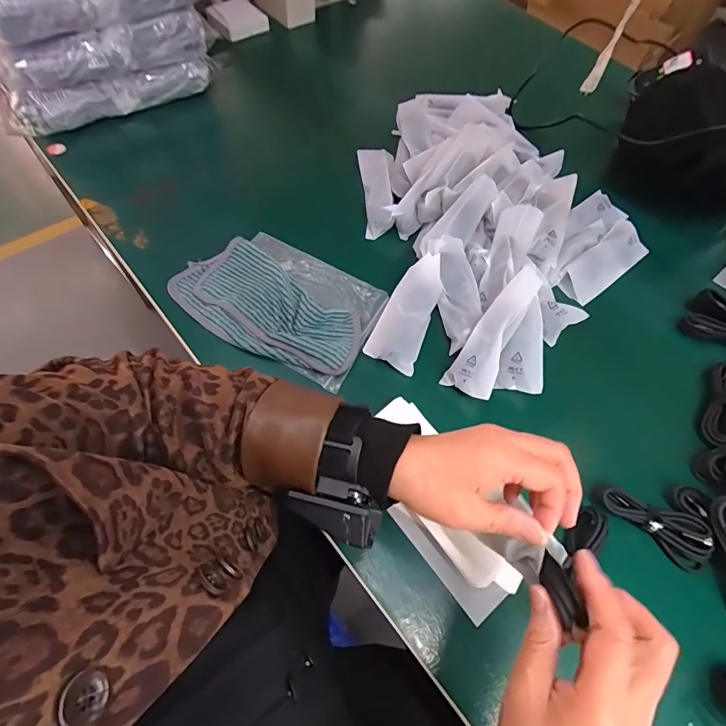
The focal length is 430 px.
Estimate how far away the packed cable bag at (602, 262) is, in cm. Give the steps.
Edges: (564, 293), (636, 231)
Real size ≈ 12.9 cm
Apparent size = sqrt((636 - 564)^2 + (293 - 231)^2) = 95 px
Distance from the camera = focal length * real size / apparent size = 430 * 12.9 / 95 = 58.4 cm
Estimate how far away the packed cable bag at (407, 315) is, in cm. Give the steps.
Edges: (439, 254), (382, 360)
Real size ≈ 14.2 cm
Apparent size = sqrt((439 - 382)^2 + (360 - 254)^2) = 120 px
Distance from the camera = focal length * real size / apparent size = 430 * 14.2 / 120 = 50.9 cm
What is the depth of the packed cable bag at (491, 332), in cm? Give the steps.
Edges: (529, 265), (465, 394)
Real size ≈ 16.1 cm
Apparent size = sqrt((529 - 465)^2 + (394 - 265)^2) = 144 px
Distance from the camera = focal length * real size / apparent size = 430 * 16.1 / 144 = 48.1 cm
